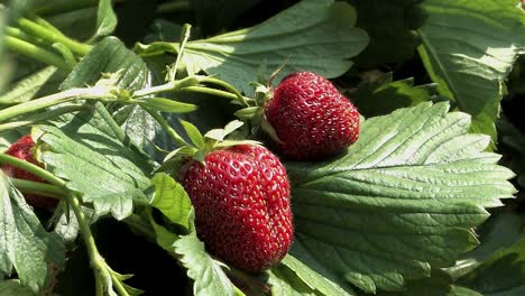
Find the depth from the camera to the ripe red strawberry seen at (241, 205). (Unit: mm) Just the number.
439
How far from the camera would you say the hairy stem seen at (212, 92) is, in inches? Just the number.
18.3
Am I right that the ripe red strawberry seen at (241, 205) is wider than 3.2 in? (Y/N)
N
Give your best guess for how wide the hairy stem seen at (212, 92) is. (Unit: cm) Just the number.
0.2
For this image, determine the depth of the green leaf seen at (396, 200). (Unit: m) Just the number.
0.475
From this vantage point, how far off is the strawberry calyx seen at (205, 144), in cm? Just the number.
45.0
